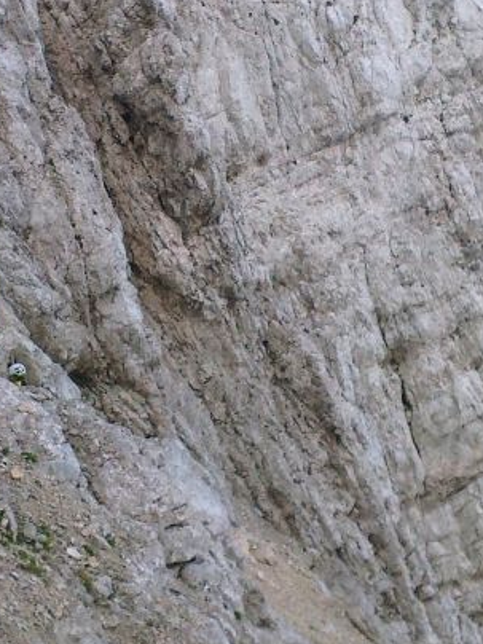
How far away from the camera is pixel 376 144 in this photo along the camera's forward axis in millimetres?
21864

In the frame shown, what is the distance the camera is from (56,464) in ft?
41.8

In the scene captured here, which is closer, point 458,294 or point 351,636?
point 351,636

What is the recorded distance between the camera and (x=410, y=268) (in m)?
21.4

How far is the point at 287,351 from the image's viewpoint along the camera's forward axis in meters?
19.6

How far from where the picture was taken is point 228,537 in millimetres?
14631

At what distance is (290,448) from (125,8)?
915cm

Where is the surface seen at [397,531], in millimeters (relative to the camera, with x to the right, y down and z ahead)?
(2739, 3692, 19601)

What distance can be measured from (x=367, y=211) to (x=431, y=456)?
4912 mm

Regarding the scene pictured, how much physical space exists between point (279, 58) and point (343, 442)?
8074 mm

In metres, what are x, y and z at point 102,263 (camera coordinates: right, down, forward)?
(-2.37, -0.99, 17.60)

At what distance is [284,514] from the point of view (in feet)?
60.2

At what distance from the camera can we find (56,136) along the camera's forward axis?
61.3 ft

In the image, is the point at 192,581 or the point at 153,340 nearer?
the point at 192,581

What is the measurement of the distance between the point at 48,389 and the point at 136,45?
8.56 m

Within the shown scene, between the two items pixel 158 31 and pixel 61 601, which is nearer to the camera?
pixel 61 601

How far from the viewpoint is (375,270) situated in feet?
69.1

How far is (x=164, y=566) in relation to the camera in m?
12.8

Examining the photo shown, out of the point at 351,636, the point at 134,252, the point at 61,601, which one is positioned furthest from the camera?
the point at 134,252

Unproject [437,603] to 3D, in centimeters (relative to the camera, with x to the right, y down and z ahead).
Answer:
(341, 493, 1969)

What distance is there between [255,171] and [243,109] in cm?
132

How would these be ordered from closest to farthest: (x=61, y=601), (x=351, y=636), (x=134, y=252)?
(x=61, y=601) → (x=351, y=636) → (x=134, y=252)

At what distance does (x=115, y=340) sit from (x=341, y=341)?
504 centimetres
